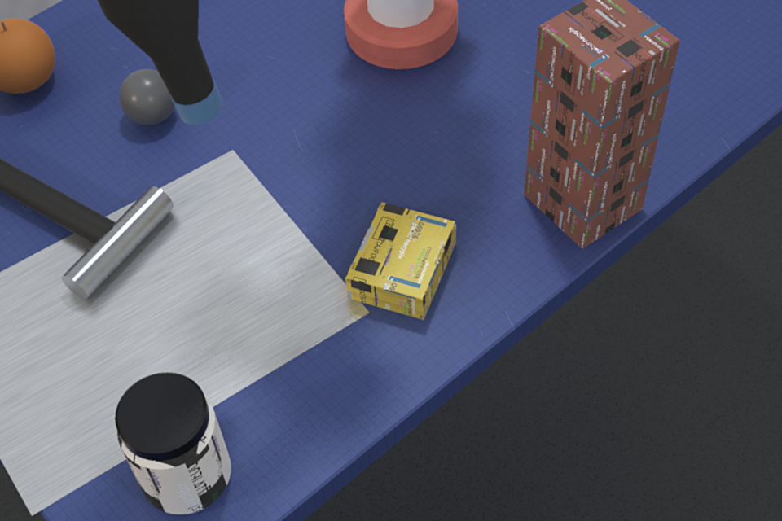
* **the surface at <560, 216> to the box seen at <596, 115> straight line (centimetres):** 14
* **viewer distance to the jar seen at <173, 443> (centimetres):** 76
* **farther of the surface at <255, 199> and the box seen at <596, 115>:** surface at <255, 199>
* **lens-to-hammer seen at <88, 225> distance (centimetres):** 96
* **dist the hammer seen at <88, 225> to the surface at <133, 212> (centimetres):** 4
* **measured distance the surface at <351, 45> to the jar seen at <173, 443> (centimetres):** 48
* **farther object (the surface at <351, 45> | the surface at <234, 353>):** surface at <351, 45>
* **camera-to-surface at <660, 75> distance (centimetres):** 84
